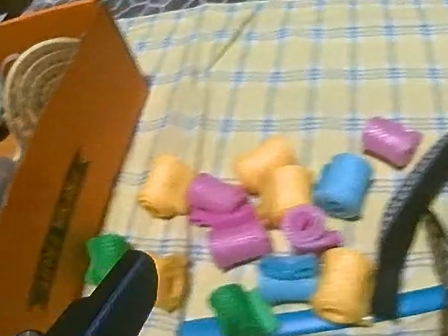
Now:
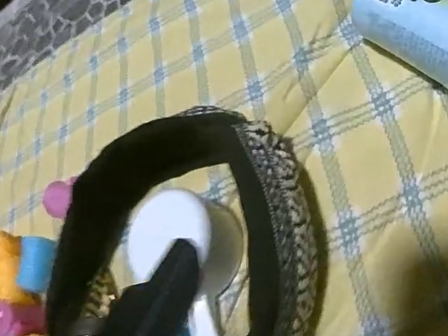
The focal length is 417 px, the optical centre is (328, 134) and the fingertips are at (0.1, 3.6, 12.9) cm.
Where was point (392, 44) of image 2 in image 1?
out of view
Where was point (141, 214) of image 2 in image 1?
out of view
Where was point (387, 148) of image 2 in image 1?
out of view
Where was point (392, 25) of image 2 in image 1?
out of view
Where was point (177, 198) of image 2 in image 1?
out of view
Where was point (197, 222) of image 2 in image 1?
out of view
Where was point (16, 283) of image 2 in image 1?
[314, 192]
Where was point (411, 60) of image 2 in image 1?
out of view
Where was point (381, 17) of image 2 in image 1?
out of view
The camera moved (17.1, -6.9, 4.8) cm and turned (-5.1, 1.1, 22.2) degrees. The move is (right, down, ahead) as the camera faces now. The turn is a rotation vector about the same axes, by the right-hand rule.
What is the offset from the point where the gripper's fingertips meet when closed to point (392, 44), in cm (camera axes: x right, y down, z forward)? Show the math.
Match in image 1: out of view, so can't triangulate
Depth by eye ≈ 17.1 cm
Right of the camera = (x − centre x) × depth ÷ focal length = (392 − 328) × 17.1 ÷ 417 = 2.6 cm
Down from the camera = (y − centre y) × depth ÷ focal length = (44 − 134) × 17.1 ÷ 417 = -3.7 cm
From the fingertips = (right, down, depth) − fingertips = (2.6, -3.7, 17.1) − (0.1, 3.6, 12.9) = (2.5, -7.3, 4.2) cm
Would closing now pinch that exact spot? no
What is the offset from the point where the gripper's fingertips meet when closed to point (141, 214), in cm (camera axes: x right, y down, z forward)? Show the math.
Match in image 1: out of view, so can't triangulate
Depth by eye ≈ 15.8 cm
Right of the camera ≈ -7.7 cm
Down from the camera ≈ 3.3 cm
From the fingertips = (right, down, depth) − fingertips = (-7.7, 3.3, 15.8) − (0.1, 3.6, 12.9) = (-7.8, -0.3, 2.9) cm
Would closing now pinch that exact spot? no
